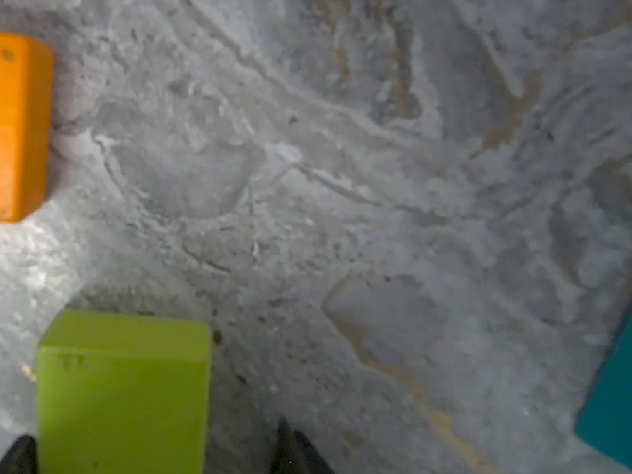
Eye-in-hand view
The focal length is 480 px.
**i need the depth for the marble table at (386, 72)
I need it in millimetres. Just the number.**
90

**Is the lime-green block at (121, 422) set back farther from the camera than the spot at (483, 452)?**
no

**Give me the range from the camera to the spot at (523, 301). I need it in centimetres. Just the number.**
10.6

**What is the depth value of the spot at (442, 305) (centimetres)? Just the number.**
10.3

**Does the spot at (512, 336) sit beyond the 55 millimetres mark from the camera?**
yes

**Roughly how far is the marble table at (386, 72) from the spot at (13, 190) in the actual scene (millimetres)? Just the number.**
67

